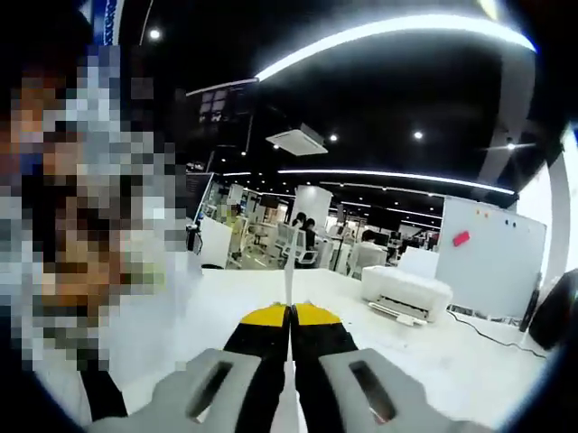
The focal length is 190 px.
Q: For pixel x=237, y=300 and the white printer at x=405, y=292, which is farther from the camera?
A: The white printer at x=405, y=292.
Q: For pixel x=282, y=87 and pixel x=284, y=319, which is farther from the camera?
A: Pixel x=282, y=87.
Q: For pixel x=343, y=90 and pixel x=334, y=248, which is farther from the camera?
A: Pixel x=334, y=248.
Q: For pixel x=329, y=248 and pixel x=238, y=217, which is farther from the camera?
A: Pixel x=329, y=248.
